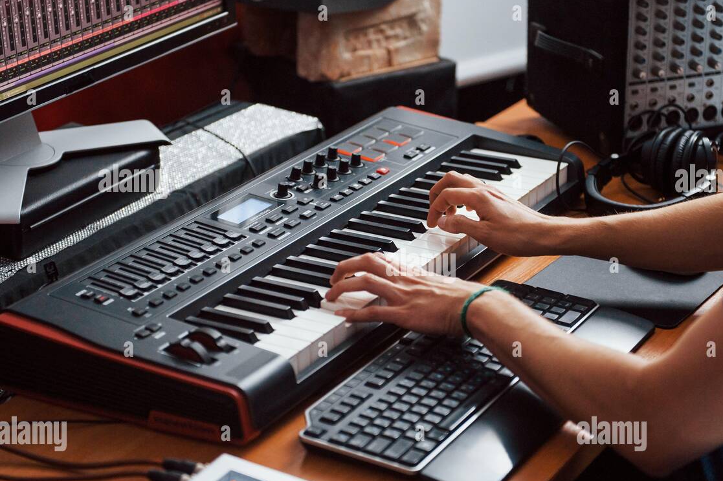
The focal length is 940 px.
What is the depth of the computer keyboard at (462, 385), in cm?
100.4
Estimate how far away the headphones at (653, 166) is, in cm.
147.4
